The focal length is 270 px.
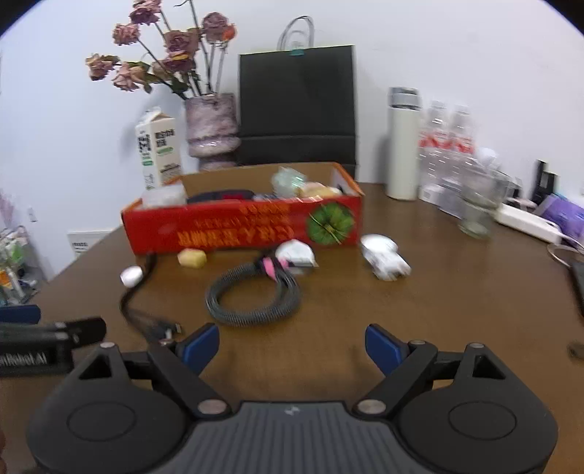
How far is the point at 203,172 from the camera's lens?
506 mm

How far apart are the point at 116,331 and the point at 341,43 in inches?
27.36

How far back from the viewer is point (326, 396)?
16.6cm

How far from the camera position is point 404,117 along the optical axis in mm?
427

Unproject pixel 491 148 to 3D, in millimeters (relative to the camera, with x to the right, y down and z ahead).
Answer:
(511, -296, 521)

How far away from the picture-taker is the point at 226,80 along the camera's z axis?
0.553 meters

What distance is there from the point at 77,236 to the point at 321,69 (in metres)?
1.175

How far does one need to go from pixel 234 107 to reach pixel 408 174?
413 mm

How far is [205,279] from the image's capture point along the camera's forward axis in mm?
296

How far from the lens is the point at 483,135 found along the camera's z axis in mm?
510

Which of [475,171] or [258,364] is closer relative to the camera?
[258,364]

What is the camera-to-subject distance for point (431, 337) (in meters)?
0.203

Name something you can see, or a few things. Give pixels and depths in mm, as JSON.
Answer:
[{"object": "tabletop", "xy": [419, 310], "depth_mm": 233}]

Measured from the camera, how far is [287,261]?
0.286 m

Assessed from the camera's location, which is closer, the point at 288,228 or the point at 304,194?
the point at 288,228

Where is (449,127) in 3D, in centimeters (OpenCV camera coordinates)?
(36.5, -31.9, 50.6)

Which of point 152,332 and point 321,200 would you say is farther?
point 321,200

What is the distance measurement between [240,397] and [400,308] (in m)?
0.160
